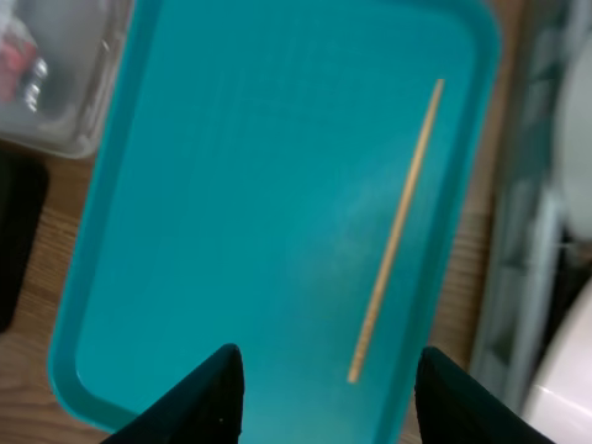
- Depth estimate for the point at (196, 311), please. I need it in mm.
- Approximately 346 millimeters.
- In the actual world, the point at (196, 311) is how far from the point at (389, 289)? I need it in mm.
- 162 millimeters or so.
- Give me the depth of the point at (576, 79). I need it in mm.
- It's roughly 171 millimeters from the lens.
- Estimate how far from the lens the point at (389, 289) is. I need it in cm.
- I'd say 30.2 centimeters.
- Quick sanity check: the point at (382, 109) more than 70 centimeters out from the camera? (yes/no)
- no
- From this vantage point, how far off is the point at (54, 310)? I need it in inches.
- Approximately 15.2 inches.
